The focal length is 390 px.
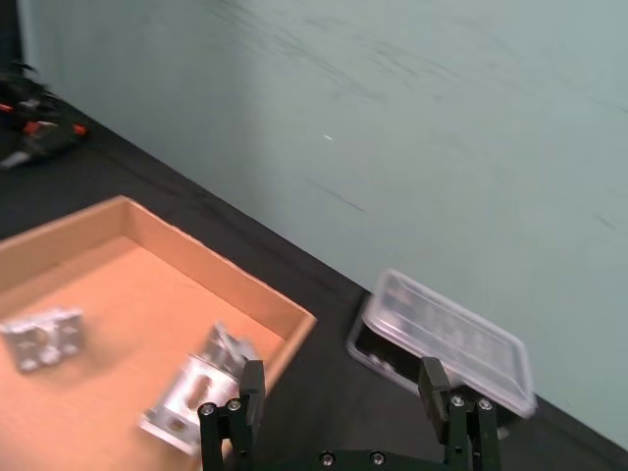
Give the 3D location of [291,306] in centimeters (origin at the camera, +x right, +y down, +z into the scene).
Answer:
(-1.8, 5.8, 32.0)

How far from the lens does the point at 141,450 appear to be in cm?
22.4

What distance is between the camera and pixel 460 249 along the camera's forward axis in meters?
0.647

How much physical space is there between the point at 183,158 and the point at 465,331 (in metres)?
0.680

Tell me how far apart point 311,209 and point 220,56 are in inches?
12.77

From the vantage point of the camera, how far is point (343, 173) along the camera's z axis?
2.242 ft

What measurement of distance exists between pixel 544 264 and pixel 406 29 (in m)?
0.412

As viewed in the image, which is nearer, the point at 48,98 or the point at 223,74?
the point at 48,98

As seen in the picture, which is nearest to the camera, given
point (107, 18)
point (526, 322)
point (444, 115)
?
point (444, 115)

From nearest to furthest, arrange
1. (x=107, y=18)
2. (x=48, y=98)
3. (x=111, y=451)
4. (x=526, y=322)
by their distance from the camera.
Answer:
(x=111, y=451), (x=48, y=98), (x=526, y=322), (x=107, y=18)

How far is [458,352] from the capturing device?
0.337 meters

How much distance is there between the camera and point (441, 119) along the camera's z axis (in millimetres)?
582

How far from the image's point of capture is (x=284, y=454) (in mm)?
256

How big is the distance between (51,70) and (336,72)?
28.38 inches

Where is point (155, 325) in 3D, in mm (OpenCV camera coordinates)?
(-121, 68, 296)

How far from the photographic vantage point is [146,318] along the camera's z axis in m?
0.298

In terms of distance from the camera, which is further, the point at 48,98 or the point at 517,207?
the point at 517,207

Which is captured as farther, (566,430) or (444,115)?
(444,115)

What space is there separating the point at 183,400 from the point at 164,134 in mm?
713

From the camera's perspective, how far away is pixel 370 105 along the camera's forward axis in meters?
0.618

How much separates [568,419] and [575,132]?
0.362 metres

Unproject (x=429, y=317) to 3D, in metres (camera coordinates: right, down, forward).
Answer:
(0.108, 0.075, 0.358)

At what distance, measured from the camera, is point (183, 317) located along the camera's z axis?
1.025 feet
